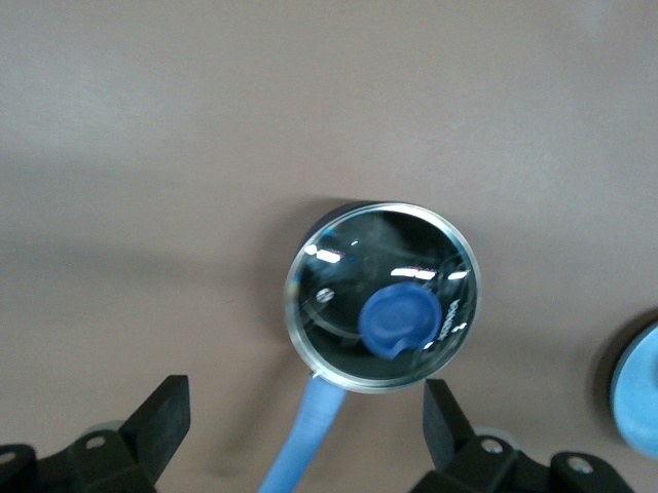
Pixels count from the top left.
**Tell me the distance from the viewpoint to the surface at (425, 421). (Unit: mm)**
146 mm.

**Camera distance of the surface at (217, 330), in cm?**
42.3 cm.

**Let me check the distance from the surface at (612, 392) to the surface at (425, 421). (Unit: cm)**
43.3 cm.

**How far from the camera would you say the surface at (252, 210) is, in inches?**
15.8 in.

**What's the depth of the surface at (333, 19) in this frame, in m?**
0.373 m.

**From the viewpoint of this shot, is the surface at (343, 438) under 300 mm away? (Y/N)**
N.

